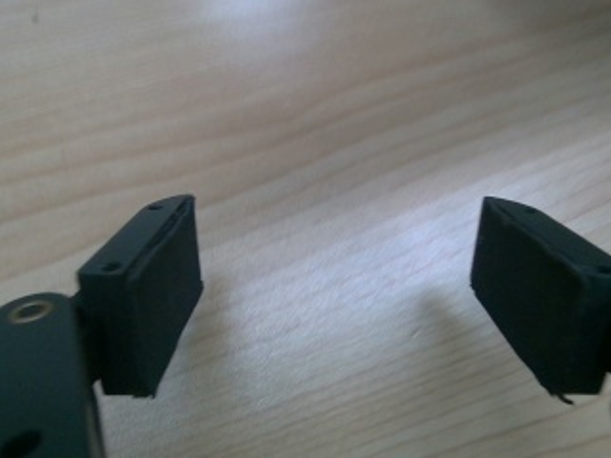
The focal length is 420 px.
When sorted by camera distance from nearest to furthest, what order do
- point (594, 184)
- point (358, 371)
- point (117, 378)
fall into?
point (117, 378)
point (358, 371)
point (594, 184)

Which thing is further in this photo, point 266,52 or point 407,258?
point 266,52

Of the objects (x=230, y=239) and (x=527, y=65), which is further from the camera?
(x=527, y=65)

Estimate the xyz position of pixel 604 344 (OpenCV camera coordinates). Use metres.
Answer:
(0.051, 0.020, 0.069)

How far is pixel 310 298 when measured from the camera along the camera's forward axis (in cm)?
11.4

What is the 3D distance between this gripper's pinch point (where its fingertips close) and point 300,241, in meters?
0.017

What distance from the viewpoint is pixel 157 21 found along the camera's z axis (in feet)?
0.544

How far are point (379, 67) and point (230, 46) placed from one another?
0.189 feet

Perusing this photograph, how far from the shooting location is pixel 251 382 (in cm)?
10.4

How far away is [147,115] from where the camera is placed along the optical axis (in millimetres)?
144

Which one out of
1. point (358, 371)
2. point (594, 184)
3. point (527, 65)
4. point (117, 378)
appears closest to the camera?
point (117, 378)

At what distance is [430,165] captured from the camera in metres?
0.135

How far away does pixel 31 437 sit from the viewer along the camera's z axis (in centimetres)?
4.8

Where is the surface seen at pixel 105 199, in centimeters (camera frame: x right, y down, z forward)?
(-6.2, -0.9, 12.8)

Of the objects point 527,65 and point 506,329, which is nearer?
point 506,329

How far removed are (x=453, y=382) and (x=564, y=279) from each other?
46 millimetres

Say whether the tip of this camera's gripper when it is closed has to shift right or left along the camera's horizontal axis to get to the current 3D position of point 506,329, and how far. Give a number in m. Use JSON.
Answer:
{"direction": "right", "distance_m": 0.031}

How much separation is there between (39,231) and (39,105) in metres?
0.051

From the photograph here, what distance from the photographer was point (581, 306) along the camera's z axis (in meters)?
0.067

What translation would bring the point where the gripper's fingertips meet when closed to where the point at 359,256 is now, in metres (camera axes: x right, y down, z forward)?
(0.004, 0.006, 0.009)

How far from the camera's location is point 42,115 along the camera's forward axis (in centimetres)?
14.3

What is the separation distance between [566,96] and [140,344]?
0.162 m

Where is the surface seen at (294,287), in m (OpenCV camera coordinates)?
(-0.003, 0.016, 0.116)

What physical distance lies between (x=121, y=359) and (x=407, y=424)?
68mm

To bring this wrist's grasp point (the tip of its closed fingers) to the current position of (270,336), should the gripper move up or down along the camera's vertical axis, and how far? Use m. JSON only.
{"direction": "down", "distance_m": 0.026}

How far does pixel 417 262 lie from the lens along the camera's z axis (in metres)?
0.119

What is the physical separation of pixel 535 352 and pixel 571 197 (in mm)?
74
